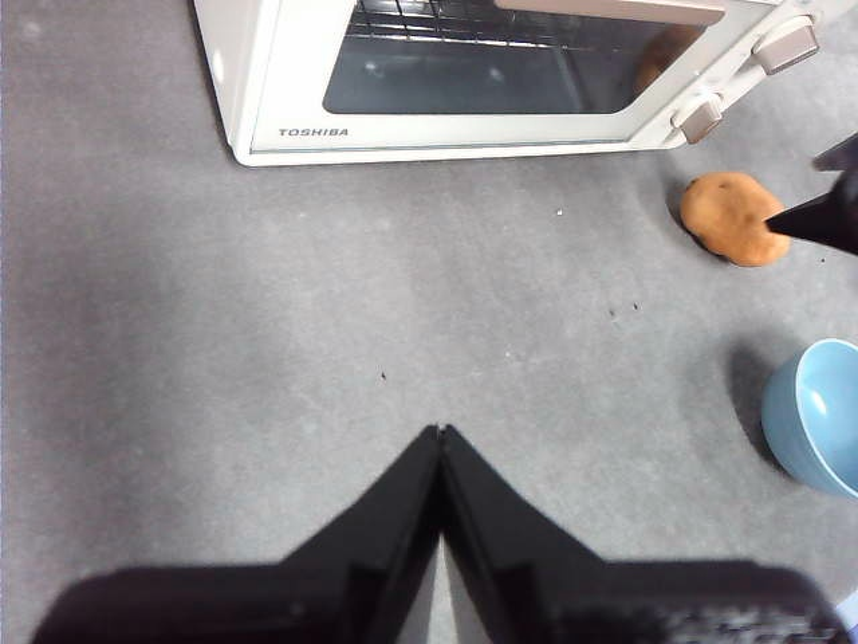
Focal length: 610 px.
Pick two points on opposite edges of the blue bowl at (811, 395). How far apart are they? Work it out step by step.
Actual size ≈ 10.1 cm
Edges: (809, 346), (809, 485)
Apparent size = 485 − 346 = 139 px
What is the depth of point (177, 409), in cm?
32.3
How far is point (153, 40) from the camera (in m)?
0.390
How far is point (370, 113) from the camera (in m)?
0.351
